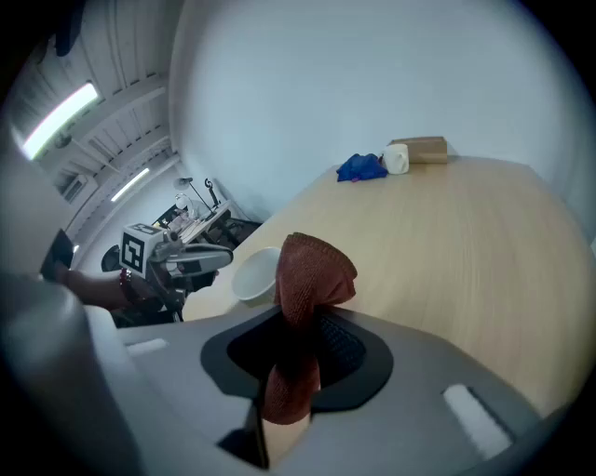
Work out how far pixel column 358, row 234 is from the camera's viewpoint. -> 28.4 centimetres.
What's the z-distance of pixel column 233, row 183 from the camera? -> 176.9 centimetres.
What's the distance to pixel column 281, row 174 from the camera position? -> 109.6 centimetres.
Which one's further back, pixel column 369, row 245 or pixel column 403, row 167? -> Pixel column 403, row 167.
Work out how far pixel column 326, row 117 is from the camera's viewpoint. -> 57.6 centimetres.
